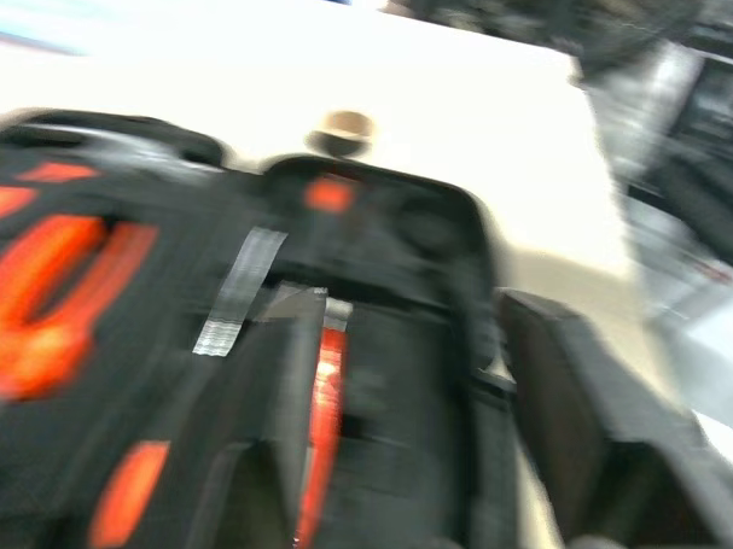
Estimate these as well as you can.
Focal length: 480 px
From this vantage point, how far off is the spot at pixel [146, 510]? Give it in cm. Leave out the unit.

6.3

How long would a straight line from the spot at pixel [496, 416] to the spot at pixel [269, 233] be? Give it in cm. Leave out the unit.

13.1

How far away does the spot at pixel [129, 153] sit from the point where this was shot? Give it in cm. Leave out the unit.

27.5

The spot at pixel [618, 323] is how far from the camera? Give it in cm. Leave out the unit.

25.5

